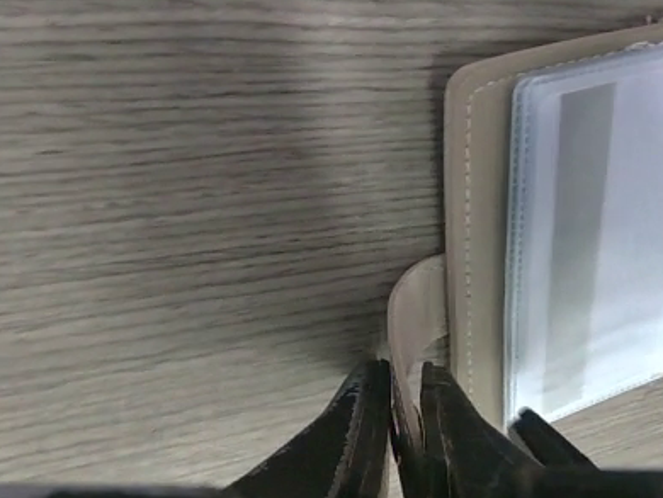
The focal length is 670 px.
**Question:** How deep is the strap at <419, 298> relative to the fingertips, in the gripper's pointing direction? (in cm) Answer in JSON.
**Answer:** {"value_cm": 1.2}

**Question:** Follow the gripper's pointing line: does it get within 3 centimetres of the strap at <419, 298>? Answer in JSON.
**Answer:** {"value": true}

